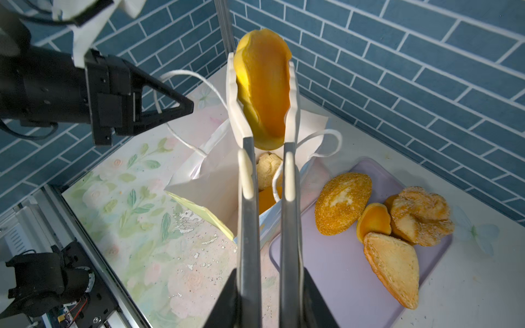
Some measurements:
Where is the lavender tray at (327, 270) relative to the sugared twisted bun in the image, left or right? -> Left.
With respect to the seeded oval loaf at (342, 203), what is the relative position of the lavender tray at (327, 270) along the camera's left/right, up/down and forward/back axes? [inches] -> 1.3 inches to the left; 5.7 inches down; 0.2 inches forward.
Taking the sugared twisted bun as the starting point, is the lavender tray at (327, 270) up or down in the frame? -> Down.
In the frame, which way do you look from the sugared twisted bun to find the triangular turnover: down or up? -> Down.
